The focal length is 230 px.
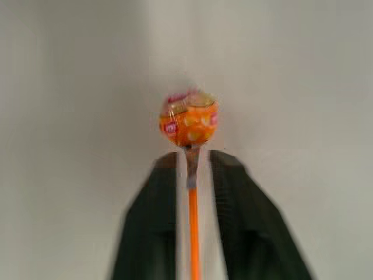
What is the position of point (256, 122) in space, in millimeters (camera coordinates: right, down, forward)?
(36, -8, 111)

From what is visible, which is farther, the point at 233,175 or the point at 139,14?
the point at 139,14

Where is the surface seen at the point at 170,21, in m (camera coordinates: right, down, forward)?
(-0.006, -0.057, 0.111)

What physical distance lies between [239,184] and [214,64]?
64mm

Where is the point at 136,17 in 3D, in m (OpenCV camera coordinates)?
(-0.023, -0.060, 0.112)

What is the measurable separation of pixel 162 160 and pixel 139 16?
0.244 ft

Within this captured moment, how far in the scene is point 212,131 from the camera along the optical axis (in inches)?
3.85

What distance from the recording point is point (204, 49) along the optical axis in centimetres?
11.1

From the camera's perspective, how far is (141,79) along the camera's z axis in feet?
0.38

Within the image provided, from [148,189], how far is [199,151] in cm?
3.7

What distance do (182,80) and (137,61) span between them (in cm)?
2.5

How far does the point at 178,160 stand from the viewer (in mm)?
88

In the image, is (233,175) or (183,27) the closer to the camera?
(233,175)

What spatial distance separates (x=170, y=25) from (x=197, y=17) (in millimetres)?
14

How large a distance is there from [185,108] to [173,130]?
0.034ft

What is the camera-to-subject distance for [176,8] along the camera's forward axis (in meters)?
0.11

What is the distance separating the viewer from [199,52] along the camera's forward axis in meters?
0.11

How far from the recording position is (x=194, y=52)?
0.11m

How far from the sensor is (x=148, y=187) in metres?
0.07

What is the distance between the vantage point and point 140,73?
115mm
